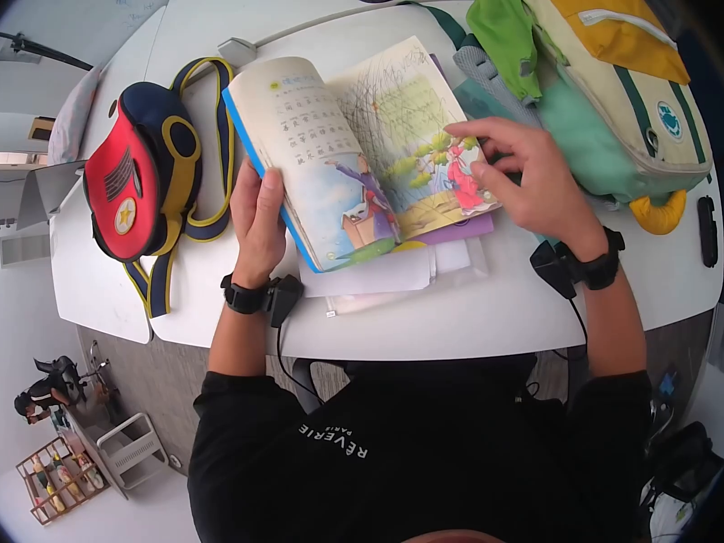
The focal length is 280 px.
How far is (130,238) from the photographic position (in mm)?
323

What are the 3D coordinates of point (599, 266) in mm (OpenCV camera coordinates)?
(206, -4, 173)

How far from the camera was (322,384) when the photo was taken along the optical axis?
4.037ft

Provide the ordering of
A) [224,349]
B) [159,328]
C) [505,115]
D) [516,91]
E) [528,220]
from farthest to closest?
[159,328], [224,349], [505,115], [516,91], [528,220]

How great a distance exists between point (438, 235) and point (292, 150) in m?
0.159

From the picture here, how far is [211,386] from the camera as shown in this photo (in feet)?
1.071

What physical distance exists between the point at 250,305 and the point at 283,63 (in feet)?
0.848

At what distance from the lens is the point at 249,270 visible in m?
0.269

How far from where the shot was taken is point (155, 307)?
390 mm

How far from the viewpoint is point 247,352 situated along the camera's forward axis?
33.0 cm

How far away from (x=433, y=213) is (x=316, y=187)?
0.366ft

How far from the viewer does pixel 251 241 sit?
0.234m

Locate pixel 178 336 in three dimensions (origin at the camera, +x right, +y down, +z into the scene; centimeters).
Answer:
(-35.6, 12.8, 44.5)

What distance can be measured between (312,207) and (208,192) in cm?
26.2

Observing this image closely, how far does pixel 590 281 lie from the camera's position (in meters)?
0.191

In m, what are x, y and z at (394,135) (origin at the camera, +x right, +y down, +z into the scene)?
(0.034, -0.137, 0.255)

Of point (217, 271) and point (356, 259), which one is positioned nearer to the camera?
point (356, 259)

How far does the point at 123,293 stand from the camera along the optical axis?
1.618ft

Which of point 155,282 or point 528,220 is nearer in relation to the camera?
point 528,220

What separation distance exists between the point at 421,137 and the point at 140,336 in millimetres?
682

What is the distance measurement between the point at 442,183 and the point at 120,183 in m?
0.528

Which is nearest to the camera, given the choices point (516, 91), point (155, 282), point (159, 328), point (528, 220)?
point (528, 220)
